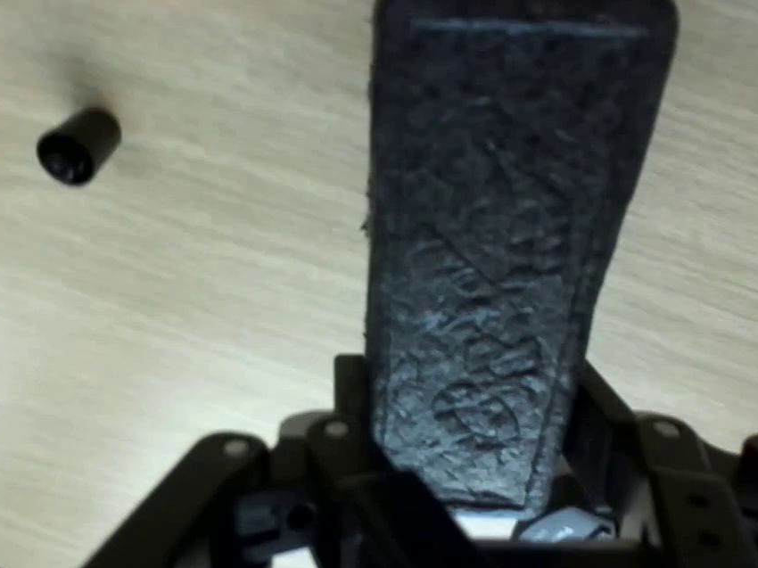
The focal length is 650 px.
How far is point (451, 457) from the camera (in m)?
0.15
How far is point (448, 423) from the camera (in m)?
0.15
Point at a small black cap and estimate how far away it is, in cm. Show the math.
Pixel: (77, 145)
Edge pixels: (50, 174), (110, 114)
Size in the image = sqrt((110 - 50)**2 + (174 - 114)**2) = 85 px
Actual size ~ 2.7 cm
Distance from the camera = focal length * actual size / size in the image = 650 * 2.7 / 85 = 20.6 cm
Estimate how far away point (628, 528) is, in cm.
11.4
